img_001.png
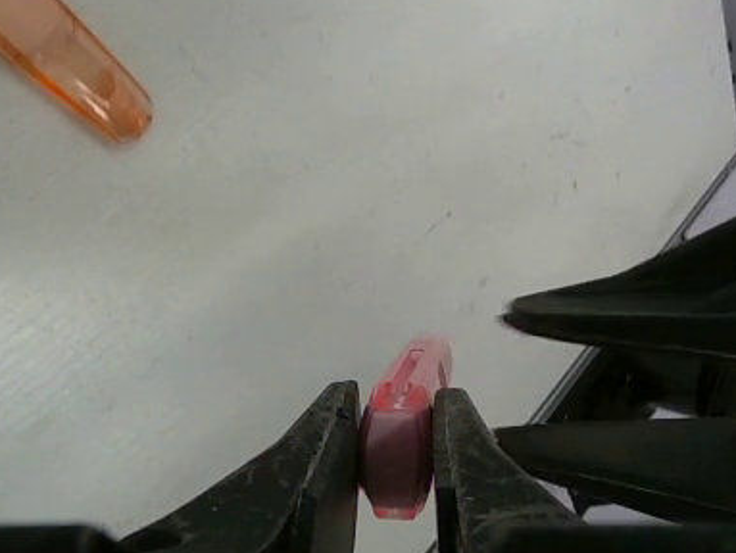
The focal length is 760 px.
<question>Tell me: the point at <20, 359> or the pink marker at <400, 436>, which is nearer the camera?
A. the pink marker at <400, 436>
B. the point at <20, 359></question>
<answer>A</answer>
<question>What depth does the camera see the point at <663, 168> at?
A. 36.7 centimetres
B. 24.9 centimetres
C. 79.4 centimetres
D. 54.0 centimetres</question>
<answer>D</answer>
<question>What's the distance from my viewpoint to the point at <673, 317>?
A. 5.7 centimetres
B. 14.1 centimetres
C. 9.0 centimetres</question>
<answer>B</answer>
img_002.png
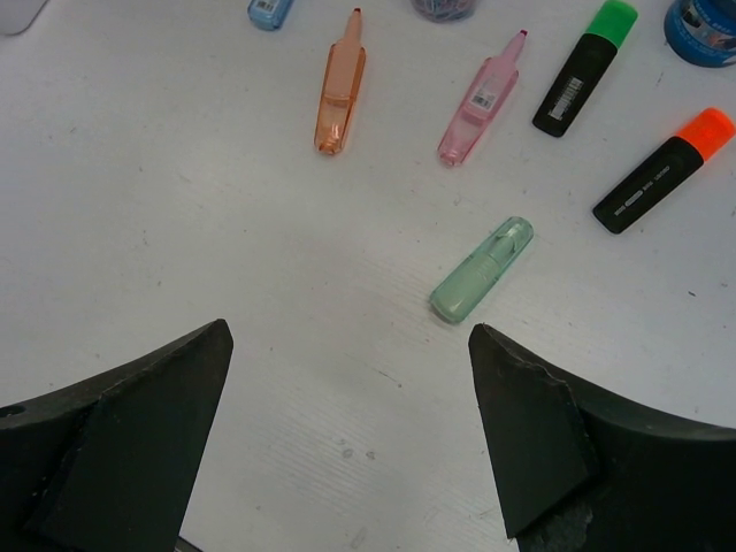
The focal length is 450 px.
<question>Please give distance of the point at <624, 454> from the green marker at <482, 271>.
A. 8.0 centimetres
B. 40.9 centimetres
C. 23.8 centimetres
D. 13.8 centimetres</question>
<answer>C</answer>
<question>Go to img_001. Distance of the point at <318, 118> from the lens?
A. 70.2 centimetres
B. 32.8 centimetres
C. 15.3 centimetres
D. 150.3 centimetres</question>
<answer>B</answer>
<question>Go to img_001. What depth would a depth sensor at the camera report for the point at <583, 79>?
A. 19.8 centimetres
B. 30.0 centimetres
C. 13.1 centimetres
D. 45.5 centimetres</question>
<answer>D</answer>
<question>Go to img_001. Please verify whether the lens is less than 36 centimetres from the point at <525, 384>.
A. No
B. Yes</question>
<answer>A</answer>
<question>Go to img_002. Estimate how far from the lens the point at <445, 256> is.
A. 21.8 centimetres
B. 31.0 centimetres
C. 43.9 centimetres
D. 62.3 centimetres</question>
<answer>B</answer>
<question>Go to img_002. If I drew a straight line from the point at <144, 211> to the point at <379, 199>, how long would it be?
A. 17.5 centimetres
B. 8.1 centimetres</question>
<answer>A</answer>
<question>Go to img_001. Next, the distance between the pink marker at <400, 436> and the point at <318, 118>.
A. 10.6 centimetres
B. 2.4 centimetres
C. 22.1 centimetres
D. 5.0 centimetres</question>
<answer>C</answer>
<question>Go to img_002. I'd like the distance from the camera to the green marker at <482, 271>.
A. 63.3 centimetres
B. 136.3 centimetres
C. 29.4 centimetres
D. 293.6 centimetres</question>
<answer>C</answer>
